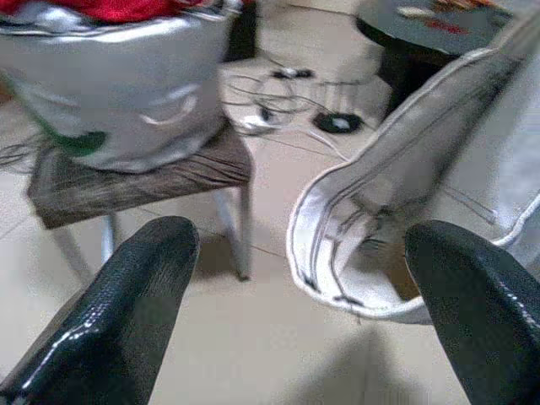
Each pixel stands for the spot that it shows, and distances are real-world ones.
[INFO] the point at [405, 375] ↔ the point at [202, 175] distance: 671 mm
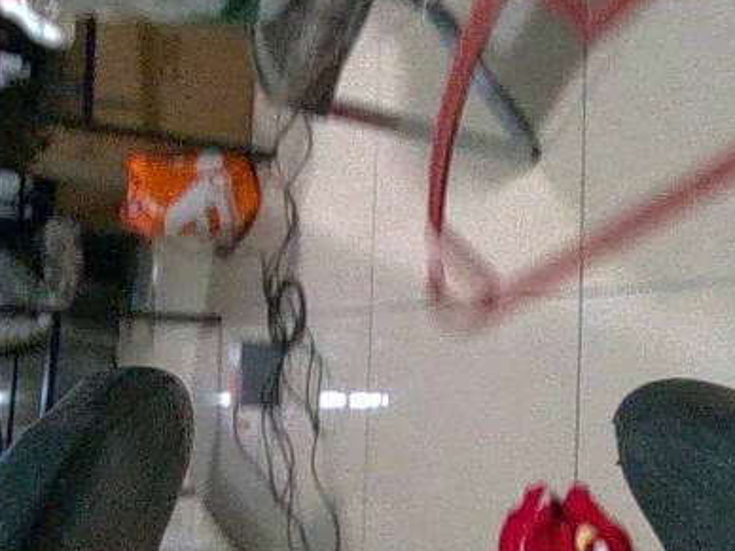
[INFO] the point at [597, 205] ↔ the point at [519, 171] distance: 168 mm
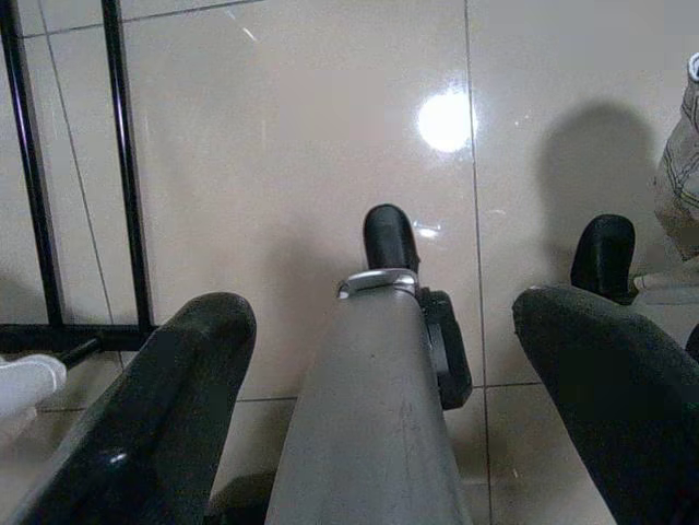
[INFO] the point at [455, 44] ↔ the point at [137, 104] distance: 435 mm
